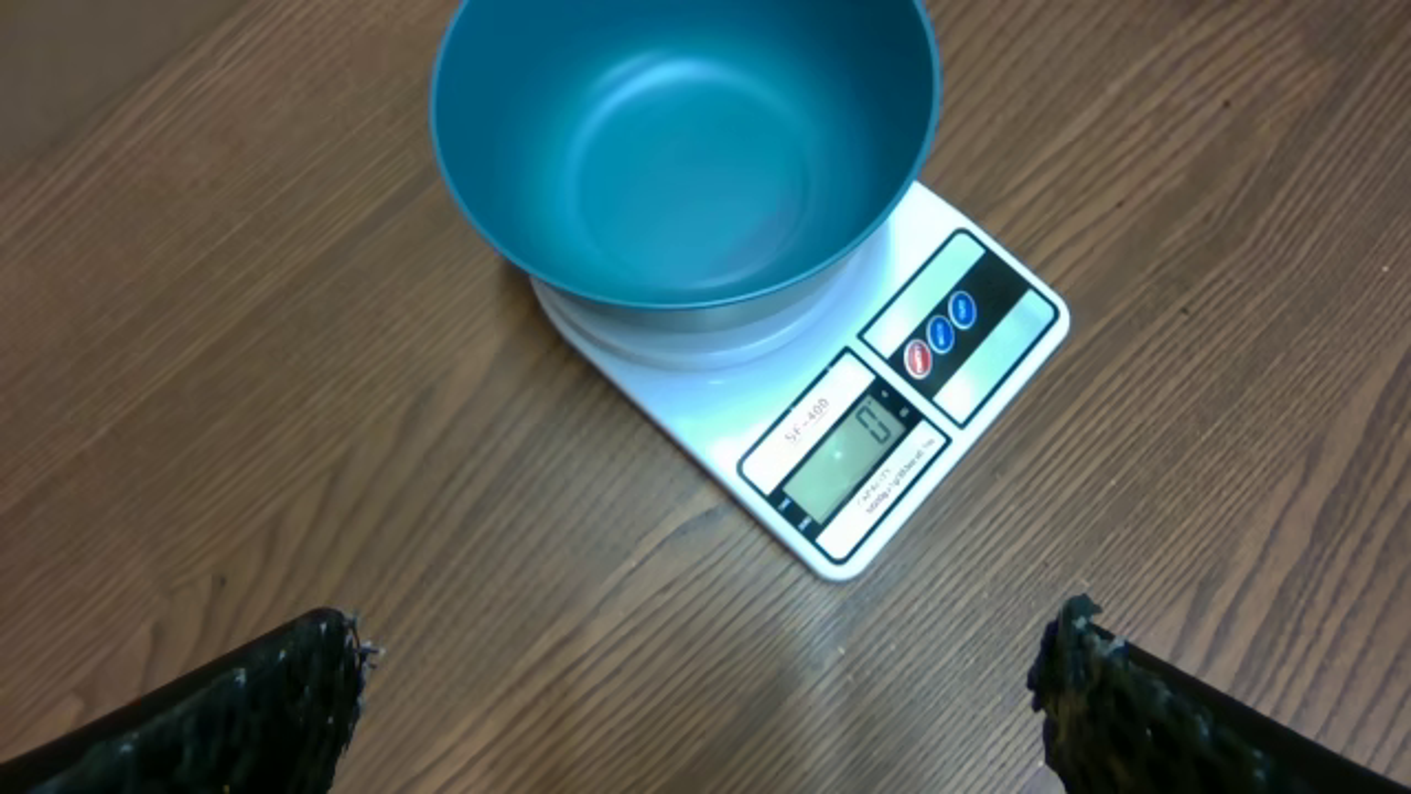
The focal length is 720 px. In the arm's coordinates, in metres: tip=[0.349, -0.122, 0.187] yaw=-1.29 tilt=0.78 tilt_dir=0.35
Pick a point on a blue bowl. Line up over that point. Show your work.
Blue bowl: at (684, 140)
Going straight down, the gripper lands at: (741, 641)
Offset right in the picture ~ -0.021 m
Offset up in the picture ~ 0.199 m
Picture right, in the arm's axes = (cos(yaw), sin(yaw)) = (cos(-1.29), sin(-1.29)) = (0.277, -0.961)
Picture up, in the arm's axes = (-sin(yaw), cos(yaw)) = (0.961, 0.277)
Move = offset right * picture right + offset up * picture up = -0.021 * (0.277, -0.961) + 0.199 * (0.961, 0.277) = (0.185, 0.075) m
New position = tip + move = (0.349, -0.122) + (0.185, 0.075) = (0.534, -0.047) m
Length of the move = sqrt(0.185**2 + 0.075**2) = 0.200 m
Lined up before moving (within 0.02 m)? 0.200 >= 0.02, so no
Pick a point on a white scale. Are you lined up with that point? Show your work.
White scale: at (830, 400)
Going straight down, the gripper lands at: (741, 641)
Offset right in the picture ~ 0.036 m
Offset up in the picture ~ 0.091 m
Picture right, in the arm's axes = (cos(yaw), sin(yaw)) = (cos(-1.29), sin(-1.29)) = (0.277, -0.961)
Picture up, in the arm's axes = (-sin(yaw), cos(yaw)) = (0.961, 0.277)
Move = offset right * picture right + offset up * picture up = 0.036 * (0.277, -0.961) + 0.091 * (0.961, 0.277) = (0.097, -0.009) m
New position = tip + move = (0.349, -0.122) + (0.097, -0.009) = (0.446, -0.131) m
Length of the move = sqrt(0.097**2 + (-0.009)**2) = 0.097 m
Lined up (within 0.02 m)? 0.097 >= 0.02, so no
